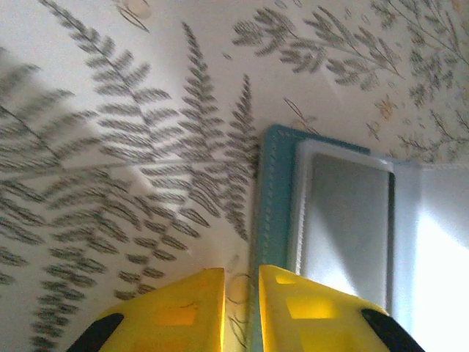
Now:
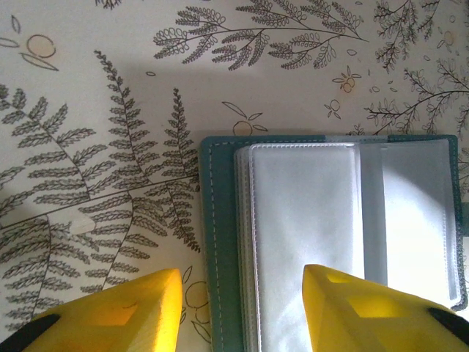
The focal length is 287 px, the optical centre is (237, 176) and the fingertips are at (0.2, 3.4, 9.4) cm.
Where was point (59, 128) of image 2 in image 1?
[139, 85]
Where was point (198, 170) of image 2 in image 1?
[259, 157]
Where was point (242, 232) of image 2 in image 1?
[294, 226]
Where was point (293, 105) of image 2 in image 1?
[342, 117]
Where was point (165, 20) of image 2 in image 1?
[245, 13]
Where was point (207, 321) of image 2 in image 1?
[245, 321]
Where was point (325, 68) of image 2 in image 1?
[370, 92]
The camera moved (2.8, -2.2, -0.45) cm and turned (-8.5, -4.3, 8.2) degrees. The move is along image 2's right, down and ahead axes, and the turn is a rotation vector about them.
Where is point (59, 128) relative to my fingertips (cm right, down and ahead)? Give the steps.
Match in image 1: (139, 85)
Lens distortion: small
Corrected for the turn = (139, 85) rotated by (8.5, 4.3, -8.2) degrees = (142, 53)
Shift in x = 142 - 59 = 83 px
Pixels from centre = 142 - 237 = -95 px
Depth = (focal length * move right - pixels from centre * move ahead) / shift = (287 * 2.8 - (-95) * (-0.45)) / 83 = (803.6 - 42.75) / 83 = 760.85 / 83 = 9.2 cm
Right of the camera = (x - centre x) * depth / focal length = (59 - 237) * 9.2 / 287 = -5.7 cm
Down from the camera = (y - centre y) * depth / focal length = (128 - 176) * 9.2 / 287 = -1.5 cm
Offset = (right, down, depth) - fingertips = (-5.7, -1.5, 9.2) - (0.2, 3.4, 9.4) = (-5.9, -4.9, -0.2) cm
Would the fingertips close on that exact spot? no
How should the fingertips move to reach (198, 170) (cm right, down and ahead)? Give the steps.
Match in image 1: (259, 157)
Lens distortion: small
Corrected for the turn = (259, 157) rotated by (8.5, 4.3, -8.2) degrees = (275, 109)
Shift in x = 275 - 198 = 77 px
Pixels from centre = 275 - 237 = 38 px
Depth = (focal length * move right - pixels from centre * move ahead) / shift = (287 * 2.8 - 38 * (-0.45)) / 77 = (803.6 - (-17.1)) / 77 = 820.7 / 77 = 10.7 cm
Right of the camera = (x - centre x) * depth / focal length = (198 - 237) * 10.7 / 287 = -1.5 cm
Down from the camera = (y - centre y) * depth / focal length = (170 - 176) * 10.7 / 287 = -0.2 cm
Offset = (right, down, depth) - fingertips = (-1.5, -0.2, 10.7) - (0.2, 3.4, 9.4) = (-1.7, -3.6, 1.3) cm
Would the fingertips close on that exact spot? no
